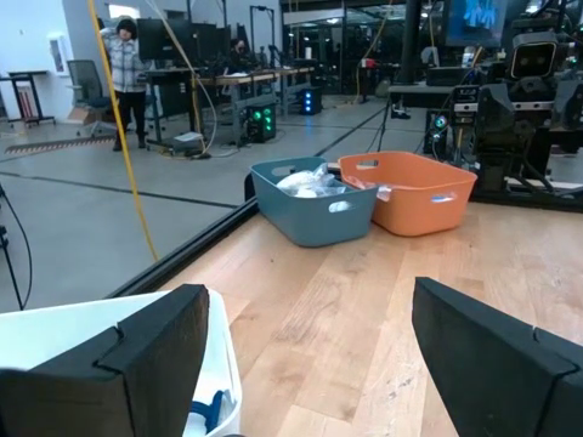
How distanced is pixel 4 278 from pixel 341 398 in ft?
8.486

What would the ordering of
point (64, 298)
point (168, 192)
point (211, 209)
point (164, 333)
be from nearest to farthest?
point (164, 333) < point (64, 298) < point (211, 209) < point (168, 192)

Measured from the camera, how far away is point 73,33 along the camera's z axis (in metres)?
4.871

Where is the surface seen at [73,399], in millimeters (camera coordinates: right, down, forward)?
(-26, 22, 46)

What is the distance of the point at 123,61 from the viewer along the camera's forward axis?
3.960 metres

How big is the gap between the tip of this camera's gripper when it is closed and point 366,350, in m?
0.277

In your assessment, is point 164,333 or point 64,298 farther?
point 64,298

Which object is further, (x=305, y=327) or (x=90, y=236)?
(x=90, y=236)

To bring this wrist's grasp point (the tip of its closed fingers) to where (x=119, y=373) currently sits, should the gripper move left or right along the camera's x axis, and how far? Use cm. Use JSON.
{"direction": "left", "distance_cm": 3.1}

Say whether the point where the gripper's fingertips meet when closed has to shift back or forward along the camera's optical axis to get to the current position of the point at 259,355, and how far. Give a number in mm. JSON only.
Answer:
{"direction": "forward", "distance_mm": 246}

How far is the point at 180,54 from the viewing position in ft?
13.631

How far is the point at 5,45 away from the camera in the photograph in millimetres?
4831

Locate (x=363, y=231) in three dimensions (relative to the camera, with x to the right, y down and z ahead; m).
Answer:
(0.103, 0.019, 0.573)

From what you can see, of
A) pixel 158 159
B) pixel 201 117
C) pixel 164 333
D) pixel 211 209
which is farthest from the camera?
pixel 201 117

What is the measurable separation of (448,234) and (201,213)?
100.62 inches

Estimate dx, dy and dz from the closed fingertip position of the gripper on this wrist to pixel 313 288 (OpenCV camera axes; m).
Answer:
(0.021, 0.060, 0.347)

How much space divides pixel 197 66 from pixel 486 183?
4305 millimetres

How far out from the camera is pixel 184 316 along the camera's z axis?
8.1 centimetres

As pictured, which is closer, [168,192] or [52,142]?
[168,192]

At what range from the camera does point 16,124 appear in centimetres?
527.3

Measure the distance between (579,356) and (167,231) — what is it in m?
2.764

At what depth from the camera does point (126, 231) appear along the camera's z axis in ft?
8.892

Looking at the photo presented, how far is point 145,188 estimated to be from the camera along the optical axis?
3.483 metres

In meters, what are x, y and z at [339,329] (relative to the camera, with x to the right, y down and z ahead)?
(0.047, 0.109, 0.388)

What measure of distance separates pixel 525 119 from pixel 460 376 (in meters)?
0.543

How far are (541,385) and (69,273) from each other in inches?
99.21

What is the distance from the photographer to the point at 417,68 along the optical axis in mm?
1423
